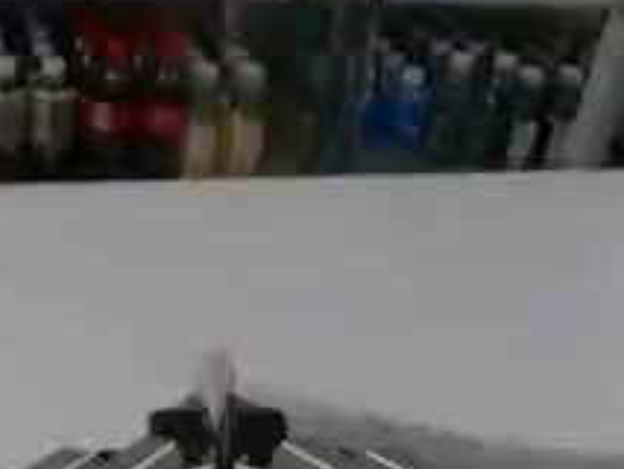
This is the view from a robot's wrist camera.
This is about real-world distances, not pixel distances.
d(pixel (10, 309), pixel (382, 335))	17.4 cm.
pixel (235, 106) depth	141.1 cm.
range offset pixel (596, 21) behind pixel (16, 77)	57.0 cm.
true distance pixel (235, 106) to pixel (16, 77)	32.7 cm.
depth to pixel (10, 309)	42.6 cm.
pixel (382, 335) depth from viewpoint	46.9 cm.
